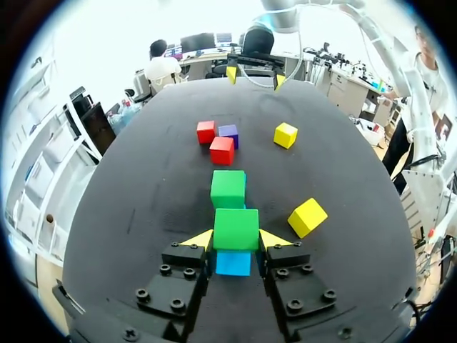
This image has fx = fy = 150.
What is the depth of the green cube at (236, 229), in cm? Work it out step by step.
Physical size ≈ 3.0 cm
Opposite edges: (214, 229), (259, 230)
Apparent size = √((259 − 214)² + (230 − 229)²) = 45 px
Depth = focal length × physical size / apparent size = 150 × 3.0 / 45 = 10.0 cm
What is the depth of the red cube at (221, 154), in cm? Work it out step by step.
Physical size ≈ 4.2 cm
Opposite edges: (221, 164), (223, 137)
Apparent size = √((223 − 221)² + (164 − 137)²) = 27 px
Depth = focal length × physical size / apparent size = 150 × 4.2 / 27 = 23.3 cm
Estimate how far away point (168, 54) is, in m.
1.690
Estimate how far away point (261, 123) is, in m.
0.307
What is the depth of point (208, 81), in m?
0.531
